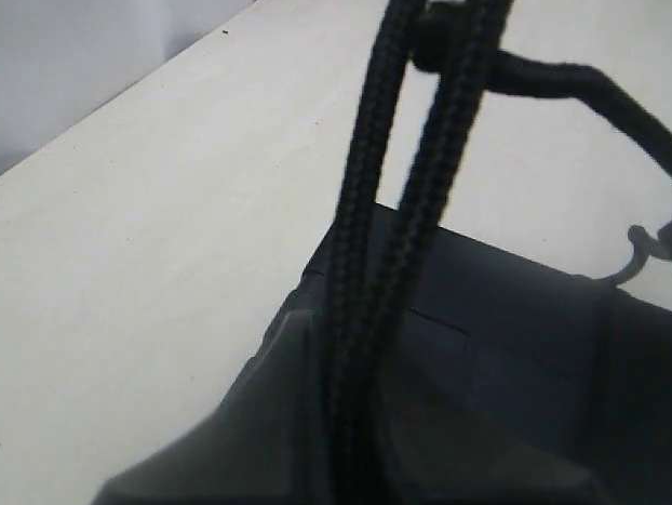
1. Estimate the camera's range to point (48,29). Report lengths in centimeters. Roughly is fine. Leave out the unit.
38
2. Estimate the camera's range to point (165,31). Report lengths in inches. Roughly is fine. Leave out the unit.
20
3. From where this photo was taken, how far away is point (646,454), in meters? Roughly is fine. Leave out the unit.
0.20
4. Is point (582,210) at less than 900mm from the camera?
Yes
